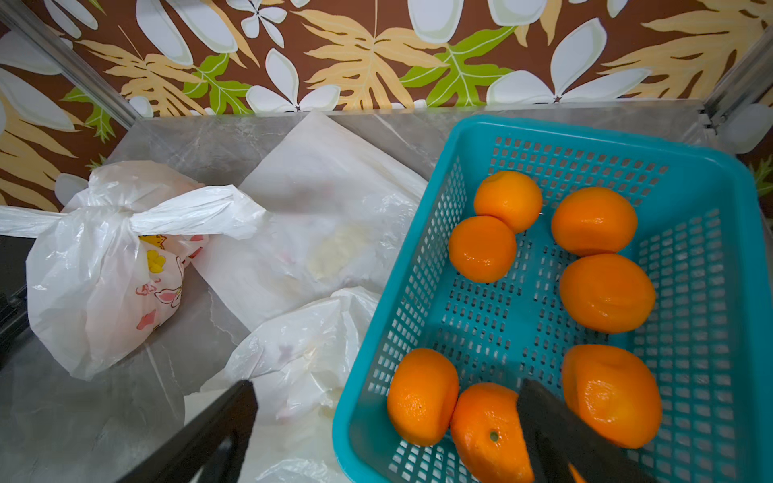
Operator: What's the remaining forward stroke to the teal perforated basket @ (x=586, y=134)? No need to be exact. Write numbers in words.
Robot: Twenty-four centimetres.
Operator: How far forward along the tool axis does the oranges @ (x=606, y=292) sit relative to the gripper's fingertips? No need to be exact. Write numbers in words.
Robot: Fifteen centimetres.
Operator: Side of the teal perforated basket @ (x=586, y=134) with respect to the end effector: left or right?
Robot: Right.
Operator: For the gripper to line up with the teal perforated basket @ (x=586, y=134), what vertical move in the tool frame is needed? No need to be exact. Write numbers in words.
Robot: Five centimetres up.
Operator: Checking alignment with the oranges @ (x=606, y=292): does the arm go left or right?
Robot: Right.
